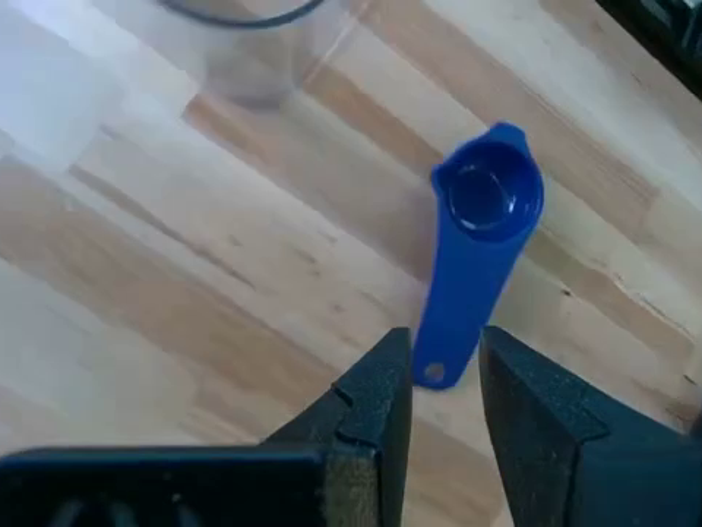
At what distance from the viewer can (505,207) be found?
23.5 cm

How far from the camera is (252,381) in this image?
0.23 meters

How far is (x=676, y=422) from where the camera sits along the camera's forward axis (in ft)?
0.89

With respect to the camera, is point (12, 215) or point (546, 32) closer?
point (12, 215)

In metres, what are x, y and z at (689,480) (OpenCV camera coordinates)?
(0.029, 0.018, 0.037)

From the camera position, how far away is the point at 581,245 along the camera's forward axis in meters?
0.26

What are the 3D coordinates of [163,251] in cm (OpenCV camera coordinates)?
(-8.4, -0.6, 22.4)

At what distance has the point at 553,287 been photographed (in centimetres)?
25.5

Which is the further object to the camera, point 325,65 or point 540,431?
point 325,65

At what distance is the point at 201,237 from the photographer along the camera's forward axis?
0.23m

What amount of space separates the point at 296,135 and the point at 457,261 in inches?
3.85

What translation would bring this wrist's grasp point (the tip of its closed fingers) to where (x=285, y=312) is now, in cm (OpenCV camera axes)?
(-5.4, 0.5, 12.6)

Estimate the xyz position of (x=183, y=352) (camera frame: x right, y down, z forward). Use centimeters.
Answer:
(-7.6, 4.1, 22.7)

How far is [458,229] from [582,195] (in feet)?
0.29

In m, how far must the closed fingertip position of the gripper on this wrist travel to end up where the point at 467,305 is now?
0.13

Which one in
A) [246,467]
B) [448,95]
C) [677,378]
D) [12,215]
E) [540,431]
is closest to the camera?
[246,467]

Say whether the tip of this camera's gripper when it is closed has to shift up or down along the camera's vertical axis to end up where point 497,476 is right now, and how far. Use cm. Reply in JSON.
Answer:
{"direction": "down", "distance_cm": 9.9}

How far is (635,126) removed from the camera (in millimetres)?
260

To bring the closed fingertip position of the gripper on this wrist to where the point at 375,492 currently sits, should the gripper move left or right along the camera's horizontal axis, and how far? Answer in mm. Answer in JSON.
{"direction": "left", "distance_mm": 20}

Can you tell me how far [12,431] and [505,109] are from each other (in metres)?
0.28

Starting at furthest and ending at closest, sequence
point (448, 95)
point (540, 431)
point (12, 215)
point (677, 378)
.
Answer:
point (677, 378) → point (448, 95) → point (12, 215) → point (540, 431)

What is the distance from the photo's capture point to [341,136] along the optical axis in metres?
0.23

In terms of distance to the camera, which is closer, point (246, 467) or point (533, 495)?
point (246, 467)

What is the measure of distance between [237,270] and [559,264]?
171 millimetres

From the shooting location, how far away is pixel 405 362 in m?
0.09

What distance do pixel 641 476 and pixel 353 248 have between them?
0.20m

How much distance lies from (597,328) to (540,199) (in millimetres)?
91
